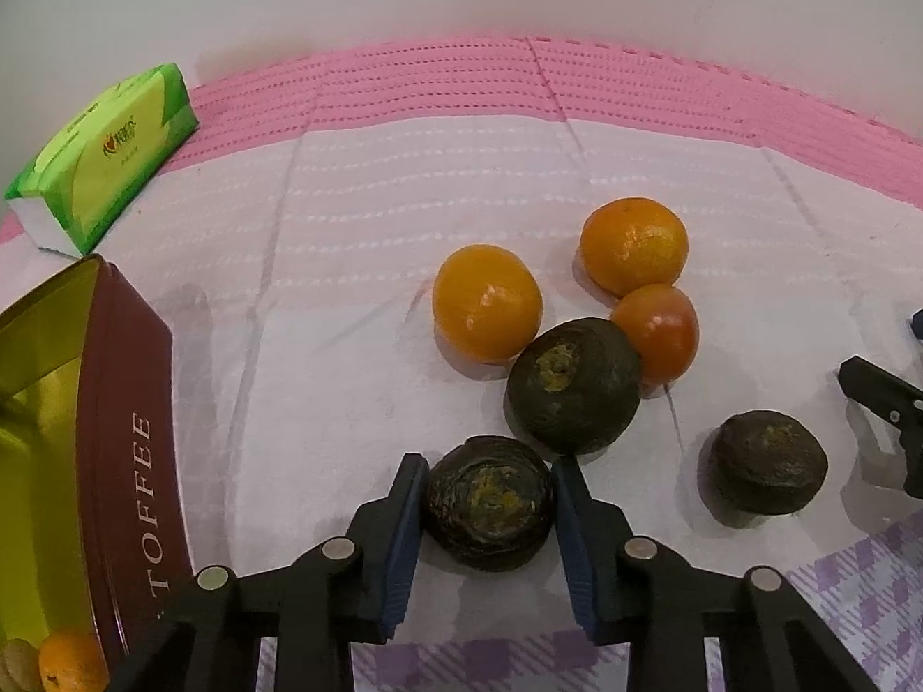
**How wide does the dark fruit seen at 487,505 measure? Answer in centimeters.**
3.4 centimeters

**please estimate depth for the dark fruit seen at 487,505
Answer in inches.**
4.0 inches

